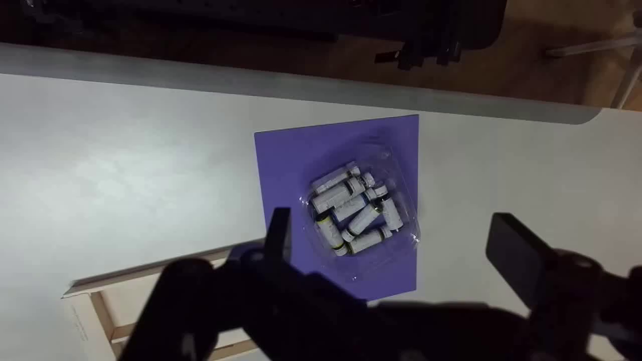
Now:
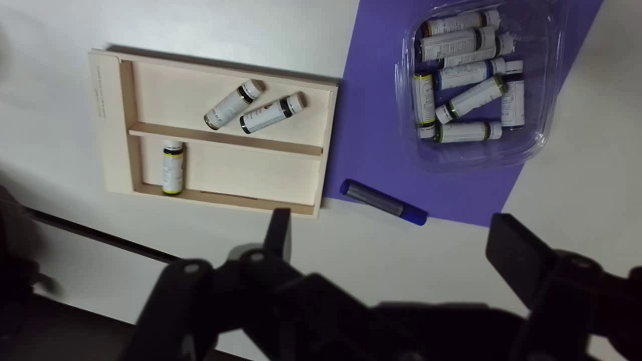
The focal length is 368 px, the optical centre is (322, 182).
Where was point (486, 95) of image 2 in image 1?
[370, 217]
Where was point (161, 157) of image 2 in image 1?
hidden
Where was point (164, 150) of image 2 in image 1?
hidden
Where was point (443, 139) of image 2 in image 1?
[354, 252]
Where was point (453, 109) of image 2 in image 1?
[352, 231]
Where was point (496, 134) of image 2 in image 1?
[388, 234]
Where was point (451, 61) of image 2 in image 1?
[338, 204]
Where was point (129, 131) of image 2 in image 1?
[112, 341]
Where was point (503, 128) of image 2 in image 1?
[391, 231]
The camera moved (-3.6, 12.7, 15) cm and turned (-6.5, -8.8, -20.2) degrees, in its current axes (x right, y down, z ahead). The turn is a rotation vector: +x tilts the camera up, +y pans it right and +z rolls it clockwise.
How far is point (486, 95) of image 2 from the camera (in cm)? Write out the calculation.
Same point in image 1: (370, 217)
Lens distortion: small
Without the rotation = (370, 217) rotated by (6.5, 8.8, 20.2) degrees = (419, 201)
Parallax in y = 201 - 95 = 106 px
Pixels from centre = 201 - 182 = 19 px
Depth = (focal length · move down - pixels from centre · move ahead) / parallax = (368 · 12.7 - 19 · 15) / 106 = (4673.6 - 285) / 106 = 4388.6 / 106 = 41.4 cm
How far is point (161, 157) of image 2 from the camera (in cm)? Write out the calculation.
Same point in image 1: hidden, so can't triangulate
Depth by eye ≈ 49.3 cm
